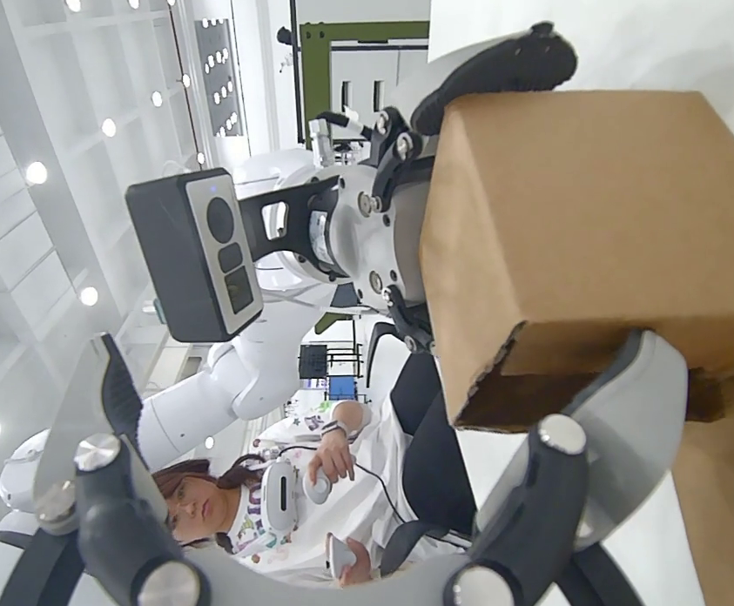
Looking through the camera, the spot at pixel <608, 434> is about 3 in away.
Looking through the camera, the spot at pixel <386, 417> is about 37 in away.
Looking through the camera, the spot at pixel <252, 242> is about 9 in away.
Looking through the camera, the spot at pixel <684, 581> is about 6 in away.
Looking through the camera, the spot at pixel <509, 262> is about 4 in away.
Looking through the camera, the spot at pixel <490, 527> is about 3 in away.
